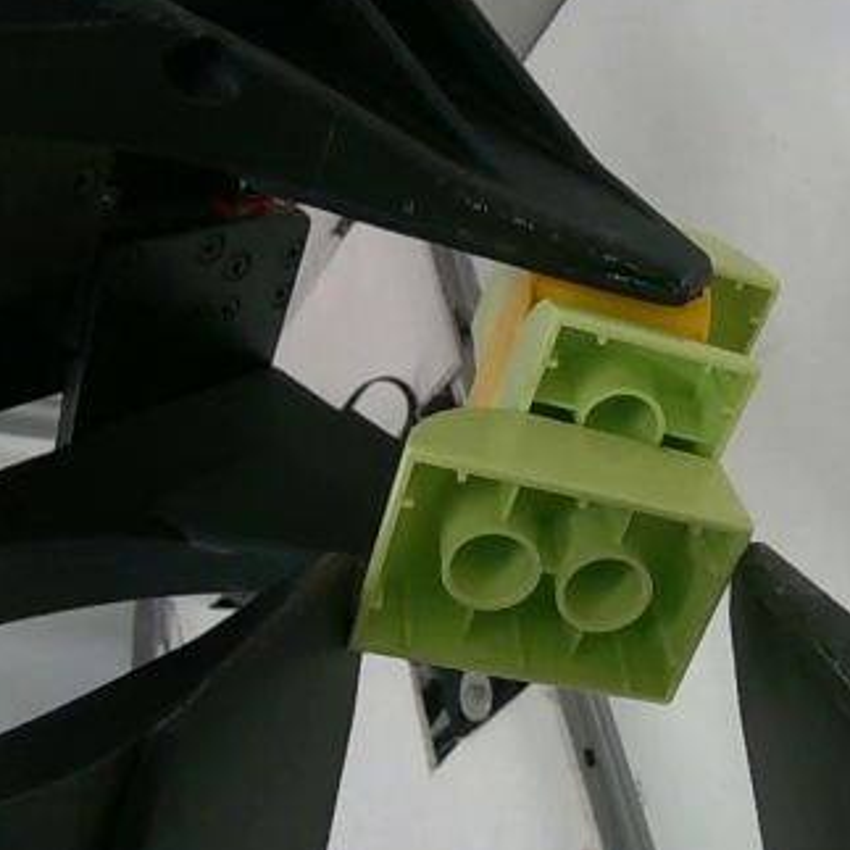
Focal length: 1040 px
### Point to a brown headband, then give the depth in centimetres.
can't see any brown headband

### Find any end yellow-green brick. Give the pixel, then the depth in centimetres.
(553, 559), 13.8 cm

